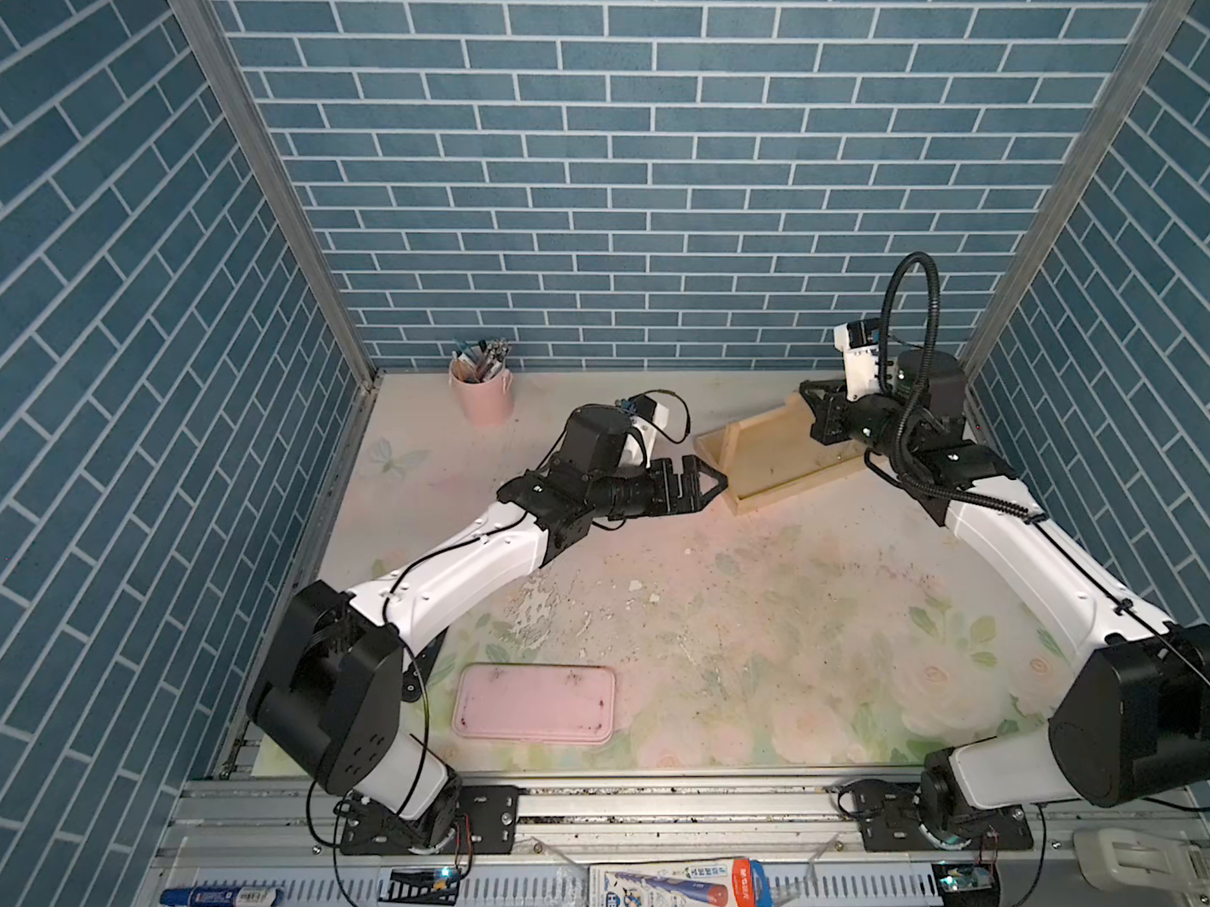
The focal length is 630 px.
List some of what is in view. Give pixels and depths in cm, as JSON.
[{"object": "pens in cup", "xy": [470, 364], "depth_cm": 110.2}, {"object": "pink pen holder cup", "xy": [488, 403], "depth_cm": 111.3}]
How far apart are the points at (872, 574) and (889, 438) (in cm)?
36.3
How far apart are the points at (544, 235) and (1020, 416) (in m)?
0.885
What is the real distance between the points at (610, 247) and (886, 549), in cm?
66.4
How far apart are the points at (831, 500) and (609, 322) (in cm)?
51.3
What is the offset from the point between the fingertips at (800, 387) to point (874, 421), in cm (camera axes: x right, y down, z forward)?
5.1, 4.7, -12.5
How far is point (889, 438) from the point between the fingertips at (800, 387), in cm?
17.0
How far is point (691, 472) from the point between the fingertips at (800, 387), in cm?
22.0
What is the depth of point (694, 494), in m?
0.709
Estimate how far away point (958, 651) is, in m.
0.893
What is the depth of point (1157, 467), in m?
0.811
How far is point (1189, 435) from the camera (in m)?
0.767
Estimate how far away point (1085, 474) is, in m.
0.941
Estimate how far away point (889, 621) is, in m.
0.920
